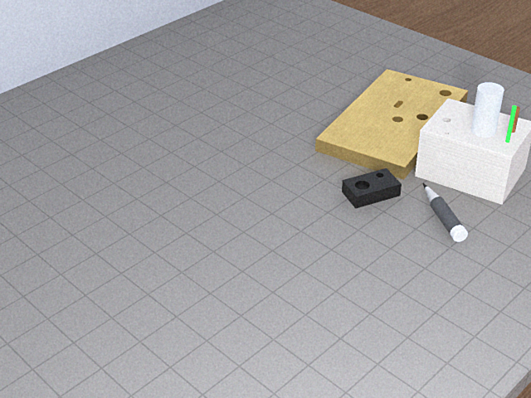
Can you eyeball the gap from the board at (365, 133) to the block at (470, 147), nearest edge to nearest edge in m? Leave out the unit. 0.009
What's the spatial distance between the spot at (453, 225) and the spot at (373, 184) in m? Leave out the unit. 0.109
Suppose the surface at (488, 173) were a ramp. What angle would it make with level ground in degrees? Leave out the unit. 90
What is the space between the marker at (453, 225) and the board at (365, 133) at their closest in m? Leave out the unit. 0.028
